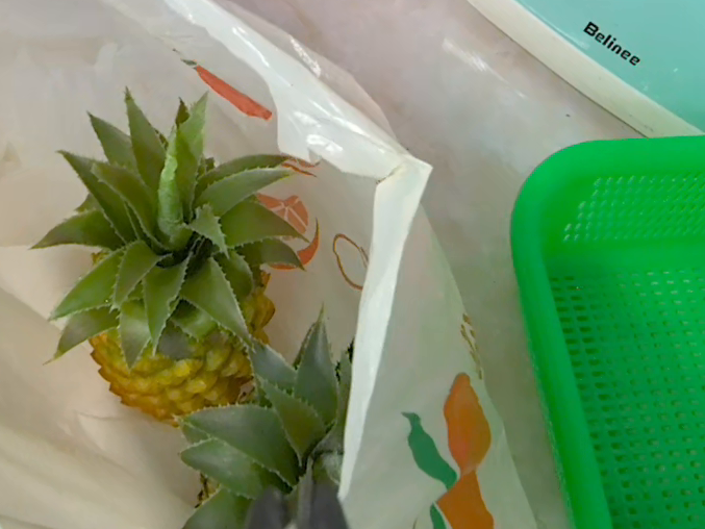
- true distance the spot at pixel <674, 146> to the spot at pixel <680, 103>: 3.3 in
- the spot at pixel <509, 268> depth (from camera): 19.7 in
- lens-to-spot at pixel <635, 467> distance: 18.6 in
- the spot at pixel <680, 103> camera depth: 19.9 in
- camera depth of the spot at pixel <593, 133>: 21.5 in
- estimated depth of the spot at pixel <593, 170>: 17.0 in
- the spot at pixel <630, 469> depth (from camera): 18.6 in
